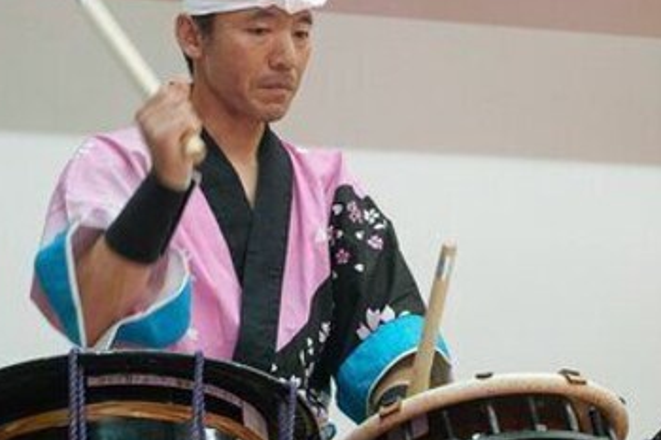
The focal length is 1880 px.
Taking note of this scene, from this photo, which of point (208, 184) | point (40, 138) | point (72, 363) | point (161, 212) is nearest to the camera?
point (72, 363)

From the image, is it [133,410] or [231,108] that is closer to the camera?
[133,410]

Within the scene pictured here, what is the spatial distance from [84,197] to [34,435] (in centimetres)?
60

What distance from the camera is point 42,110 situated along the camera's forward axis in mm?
2938

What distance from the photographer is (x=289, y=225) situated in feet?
7.80

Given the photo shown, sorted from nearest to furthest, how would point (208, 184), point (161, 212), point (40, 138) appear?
1. point (161, 212)
2. point (208, 184)
3. point (40, 138)

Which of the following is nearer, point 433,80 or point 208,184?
point 208,184

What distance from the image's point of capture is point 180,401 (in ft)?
5.40

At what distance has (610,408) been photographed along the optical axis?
6.36ft

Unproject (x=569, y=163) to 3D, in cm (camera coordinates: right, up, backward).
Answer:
(40, 9, -313)

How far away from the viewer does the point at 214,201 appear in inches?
92.5

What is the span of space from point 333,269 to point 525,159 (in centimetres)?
78

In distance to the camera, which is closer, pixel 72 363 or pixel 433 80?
pixel 72 363

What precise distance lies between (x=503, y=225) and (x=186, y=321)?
1060 millimetres

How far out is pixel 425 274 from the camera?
301 cm

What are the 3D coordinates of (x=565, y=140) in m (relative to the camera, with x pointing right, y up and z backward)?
(0.39, 0.13, -3.13)

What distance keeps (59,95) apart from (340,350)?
781mm

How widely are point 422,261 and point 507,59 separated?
38 centimetres

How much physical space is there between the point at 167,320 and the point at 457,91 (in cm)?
111

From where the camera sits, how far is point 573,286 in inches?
122

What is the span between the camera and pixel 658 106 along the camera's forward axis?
3.19m

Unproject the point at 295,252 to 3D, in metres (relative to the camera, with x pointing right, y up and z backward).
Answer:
(-0.04, -0.04, -2.37)

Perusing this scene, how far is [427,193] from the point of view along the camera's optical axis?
10.0 ft
